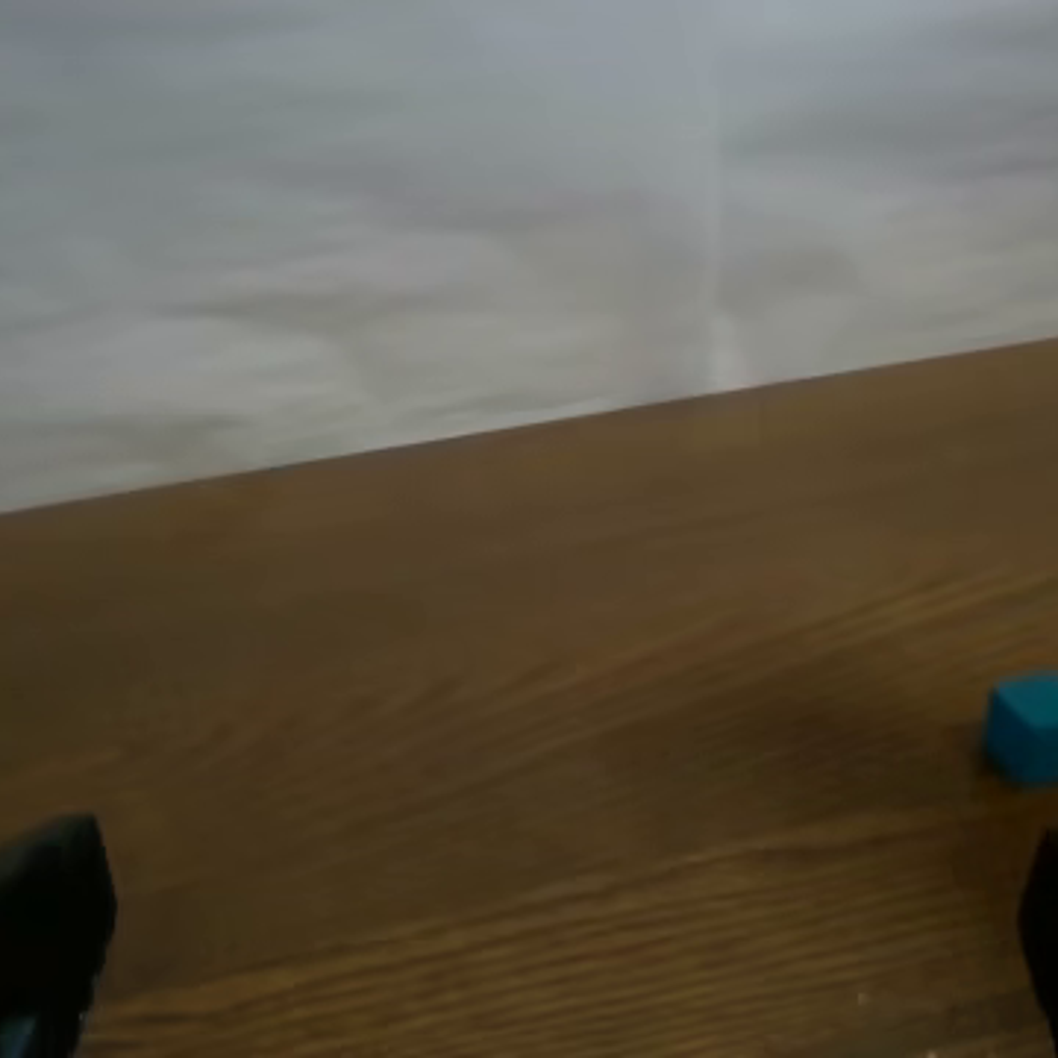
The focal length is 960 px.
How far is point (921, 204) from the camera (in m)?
0.646
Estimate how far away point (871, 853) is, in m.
0.313
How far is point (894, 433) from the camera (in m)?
0.596
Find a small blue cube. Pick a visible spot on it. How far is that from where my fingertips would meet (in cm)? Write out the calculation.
Where the fingertips would meet: pixel (557, 883), depth: about 9.6 cm
Small blue cube: pixel (1041, 718), depth: about 32.8 cm
Ahead = object depth - fingertip depth = 32.8 - 9.6 = 23.2 cm
Right of the fingertips: about 16.8 cm
Down from the fingertips: about 2.9 cm
Straight-line distance = sqrt(ahead^2 + right^2 + down^2) = sqrt(23.2^2 + 16.8^2 + 2.9^2) = 28.8 cm
